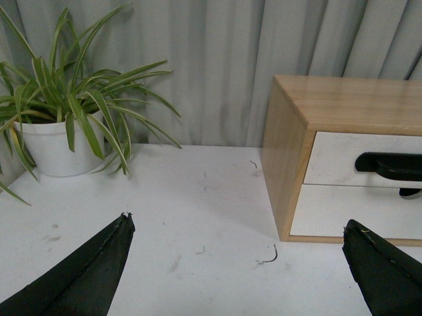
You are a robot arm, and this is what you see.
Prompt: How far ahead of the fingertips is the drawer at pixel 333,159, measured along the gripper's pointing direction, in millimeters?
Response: 221mm

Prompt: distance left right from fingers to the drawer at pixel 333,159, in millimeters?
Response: 151mm right

